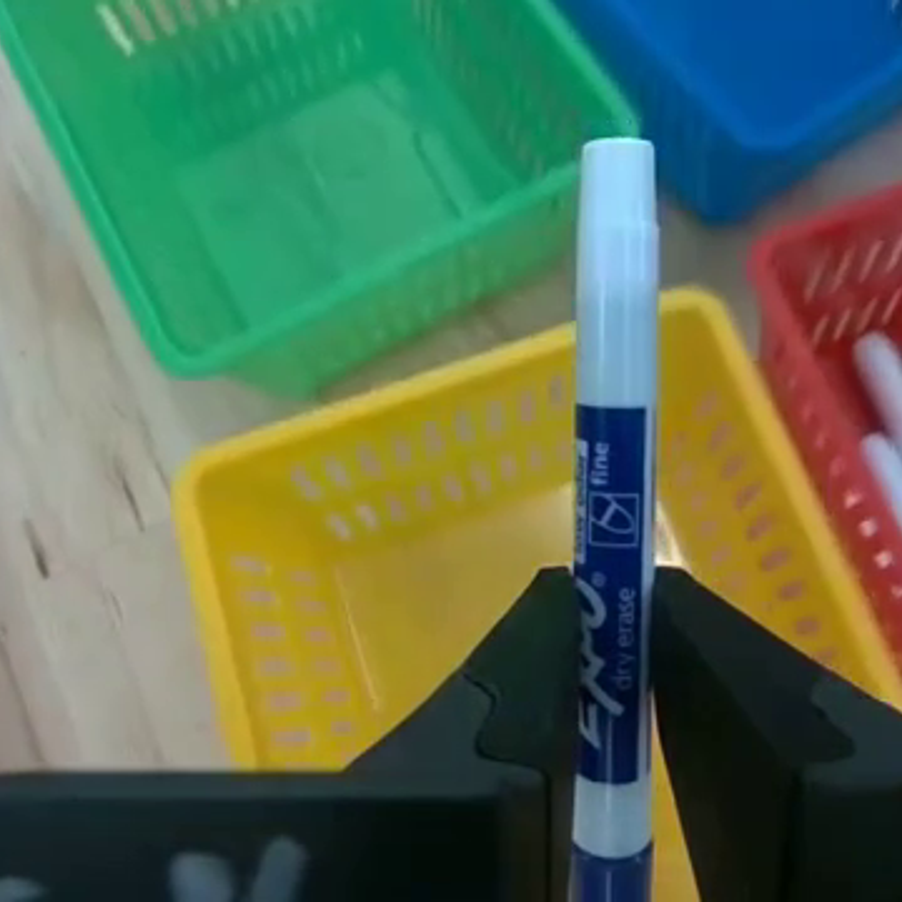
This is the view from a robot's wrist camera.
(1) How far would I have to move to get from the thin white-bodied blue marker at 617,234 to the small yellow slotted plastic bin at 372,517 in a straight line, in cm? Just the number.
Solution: 11.5
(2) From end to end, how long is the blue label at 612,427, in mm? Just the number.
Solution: 46
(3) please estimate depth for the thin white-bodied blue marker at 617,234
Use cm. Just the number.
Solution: 9.4
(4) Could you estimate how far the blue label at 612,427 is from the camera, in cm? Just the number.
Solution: 9.6
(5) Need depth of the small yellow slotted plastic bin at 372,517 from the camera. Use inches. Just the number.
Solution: 7.5
